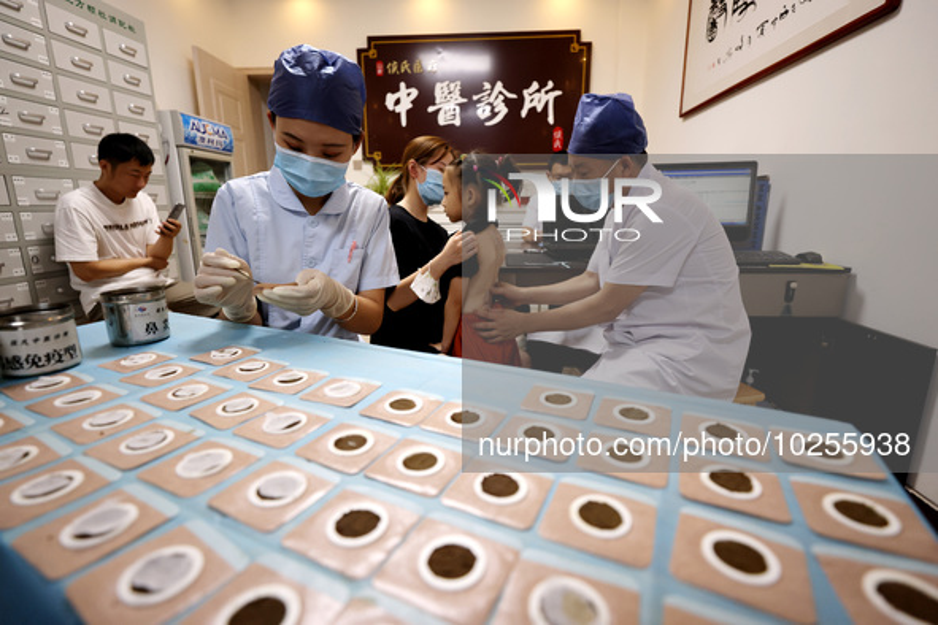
Q1. Estimate how far from the lens the woman wearing face mask at (303, 213) is.
1) 5.409 m
2) 0.645 m
3) 1.311 m
4) 2.663 m
A1. 3

Q2. Does the woman wearing face mask at (303, 213) stretch wider than 0.6 m?
1) Yes
2) No
A2. 2

Q3. What's the camera depth reading for the blue surgical cap at (318, 88)?
1) 1.800 m
2) 2.858 m
3) 0.714 m
4) 1.134 m
A3. 4

Q4. Judging by the image, how wide do you think the blue surgical cap at (318, 88) is?
1) 0.105 m
2) 0.049 m
3) 0.225 m
A4. 3

Q5. Before the grasp: does the stainless steel pot at (137, 314) fit within a 0.05 m grip aperture?
1) No
2) Yes
A5. 1

